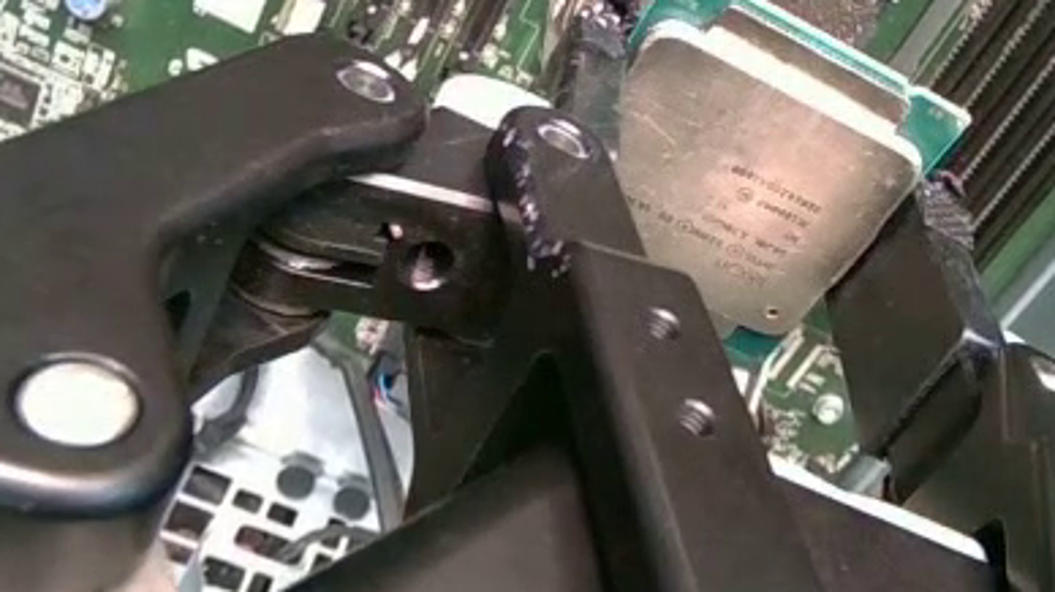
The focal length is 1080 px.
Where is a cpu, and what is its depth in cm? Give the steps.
Location: (762, 191)
Opposite edges: (620, 90), (875, 236)
Size in the image = √((875 - 620)² + (236 - 90)²) = 294 px
True size ≈ 4.2 cm
Distance from the camera = focal length · true size / size in the image = 1080 · 4.2 / 294 = 15.4 cm
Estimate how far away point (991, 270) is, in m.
0.255
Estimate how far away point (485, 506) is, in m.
0.074
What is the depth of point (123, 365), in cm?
6.5
